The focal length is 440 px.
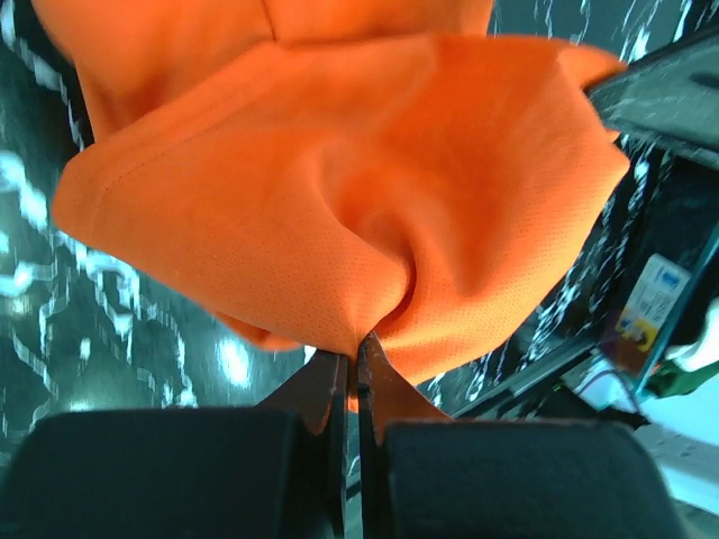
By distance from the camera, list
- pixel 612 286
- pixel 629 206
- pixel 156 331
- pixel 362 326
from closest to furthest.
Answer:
pixel 362 326, pixel 156 331, pixel 629 206, pixel 612 286

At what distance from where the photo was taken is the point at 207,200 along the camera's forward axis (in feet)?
0.455

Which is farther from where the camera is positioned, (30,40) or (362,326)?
(30,40)

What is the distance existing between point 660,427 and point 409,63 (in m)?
0.560

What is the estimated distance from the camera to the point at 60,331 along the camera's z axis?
0.206 metres

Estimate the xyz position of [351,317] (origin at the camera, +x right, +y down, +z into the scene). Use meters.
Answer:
(-0.003, 0.012, 0.119)

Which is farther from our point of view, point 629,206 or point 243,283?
point 629,206

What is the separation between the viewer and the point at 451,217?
14.9 cm

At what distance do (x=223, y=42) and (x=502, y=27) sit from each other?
0.176m

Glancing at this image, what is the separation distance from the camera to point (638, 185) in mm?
468

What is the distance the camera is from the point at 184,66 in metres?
0.170

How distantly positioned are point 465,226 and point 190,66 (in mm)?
123

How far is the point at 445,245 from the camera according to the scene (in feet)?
0.461

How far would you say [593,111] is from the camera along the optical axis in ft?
0.495

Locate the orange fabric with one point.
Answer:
(337, 213)

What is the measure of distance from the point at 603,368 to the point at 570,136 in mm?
598

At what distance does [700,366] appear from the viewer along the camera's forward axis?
0.538 metres

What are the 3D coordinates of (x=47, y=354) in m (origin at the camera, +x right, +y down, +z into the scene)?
(-0.150, 0.039, 0.207)
